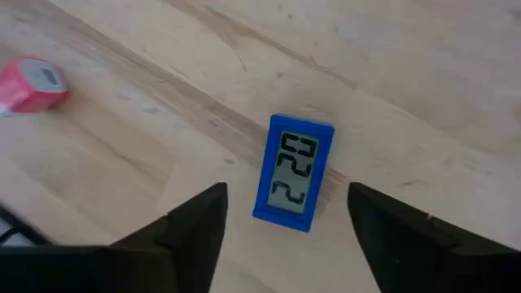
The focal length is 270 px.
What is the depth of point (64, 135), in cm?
20.6
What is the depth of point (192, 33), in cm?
16.6
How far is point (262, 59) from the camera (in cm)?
15.8
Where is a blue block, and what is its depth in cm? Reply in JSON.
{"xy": [294, 172], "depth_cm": 14.6}
